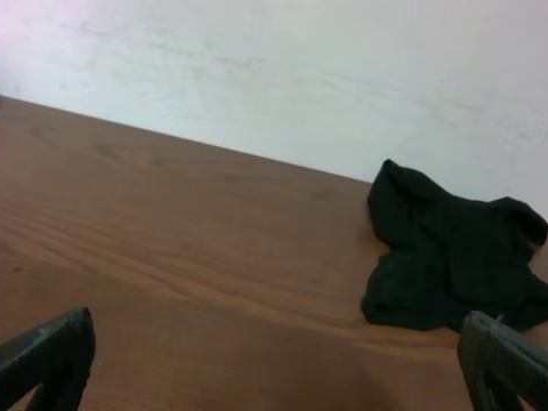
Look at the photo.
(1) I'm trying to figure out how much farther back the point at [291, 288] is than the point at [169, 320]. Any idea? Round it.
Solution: about 0.06 m
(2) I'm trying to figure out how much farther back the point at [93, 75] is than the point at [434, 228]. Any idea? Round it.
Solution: about 0.18 m
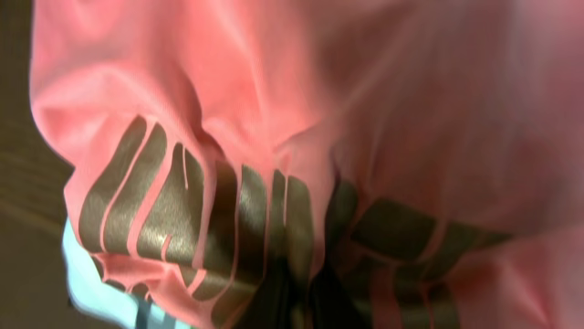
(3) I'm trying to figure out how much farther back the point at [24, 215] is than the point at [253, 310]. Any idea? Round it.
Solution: about 0.18 m
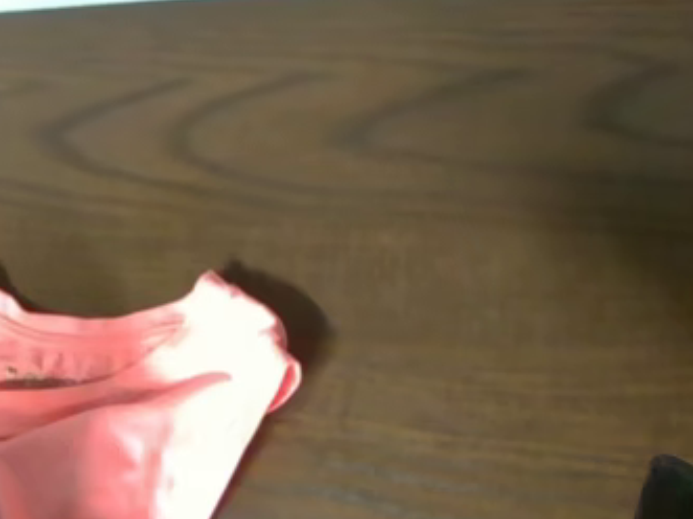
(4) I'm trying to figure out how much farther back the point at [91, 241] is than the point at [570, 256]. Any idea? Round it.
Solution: about 0.06 m
